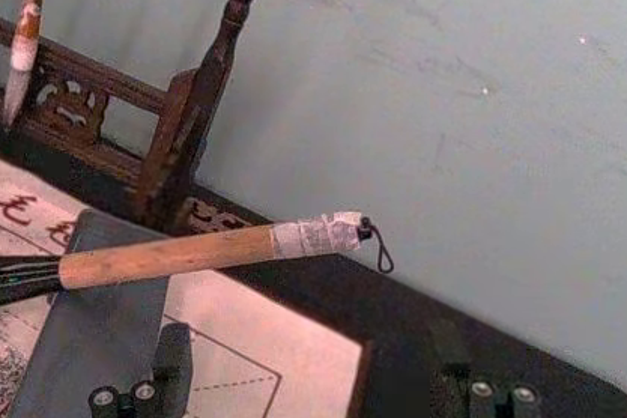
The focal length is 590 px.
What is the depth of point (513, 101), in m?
0.38
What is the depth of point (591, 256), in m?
0.40
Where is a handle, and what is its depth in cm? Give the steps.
Position in the image: (334, 232)
Opposite edges: (59, 275), (363, 228)
Size in the image = sqrt((363 - 59)**2 + (275 - 228)**2) = 308 px
Physical size ~ 11.3 cm
Depth = focal length * physical size / size in the image = 590 * 11.3 / 308 = 21.6 cm
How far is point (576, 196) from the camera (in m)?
0.39
